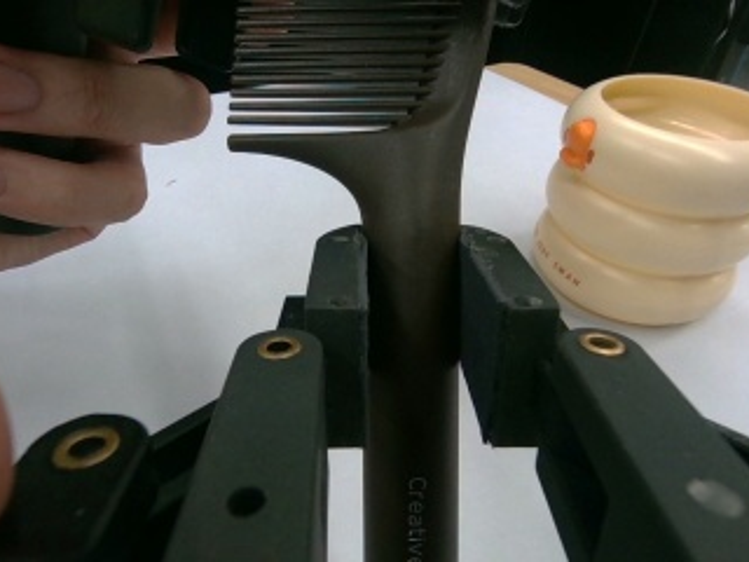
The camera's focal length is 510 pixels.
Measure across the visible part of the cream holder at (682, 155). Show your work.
True size ≈ 12.7 cm
Edge pixels: (636, 322), (701, 80)
Size in the image = √((701 − 636)² + (322 − 80)²) = 251 px
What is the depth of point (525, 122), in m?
0.459
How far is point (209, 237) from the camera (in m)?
0.314
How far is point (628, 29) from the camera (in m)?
1.228
